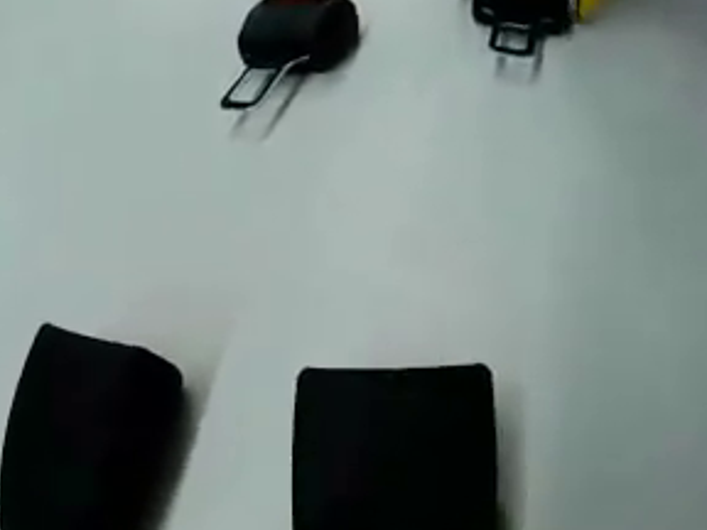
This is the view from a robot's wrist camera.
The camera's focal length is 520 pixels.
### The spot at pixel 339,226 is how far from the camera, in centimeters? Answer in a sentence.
It's roughly 18.5 cm from the lens.

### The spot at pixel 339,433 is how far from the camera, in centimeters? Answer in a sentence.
It's roughly 11.5 cm from the lens.

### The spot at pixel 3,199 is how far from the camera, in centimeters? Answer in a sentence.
It's roughly 23.6 cm from the lens.

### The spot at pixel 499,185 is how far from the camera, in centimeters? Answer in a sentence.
It's roughly 18.5 cm from the lens.

